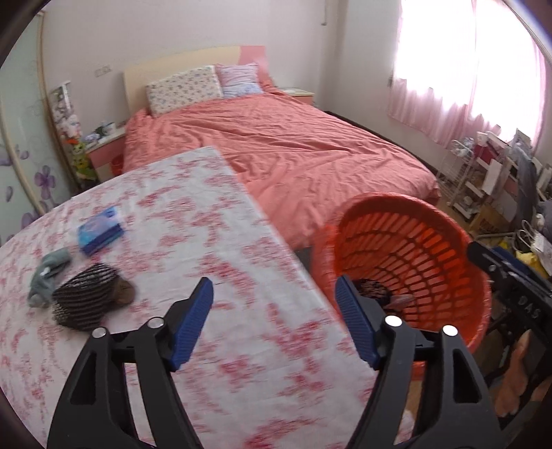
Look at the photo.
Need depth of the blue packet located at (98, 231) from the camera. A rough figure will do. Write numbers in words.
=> twenty-one centimetres
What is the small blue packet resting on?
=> The blue packet is resting on the table with the floral pattern.
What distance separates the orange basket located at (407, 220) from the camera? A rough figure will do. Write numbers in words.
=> thirty-two centimetres
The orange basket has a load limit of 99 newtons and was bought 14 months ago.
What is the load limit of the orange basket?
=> The load limit of the orange basket is 99 newtons.
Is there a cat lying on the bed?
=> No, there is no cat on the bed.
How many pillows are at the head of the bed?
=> There are two pillows at the head of the bed.
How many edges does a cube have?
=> A cube has twelve edges.
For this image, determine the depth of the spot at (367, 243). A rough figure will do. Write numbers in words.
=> thirty-eight centimetres
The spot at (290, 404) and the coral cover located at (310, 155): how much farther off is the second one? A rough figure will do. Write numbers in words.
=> seventy-nine centimetres
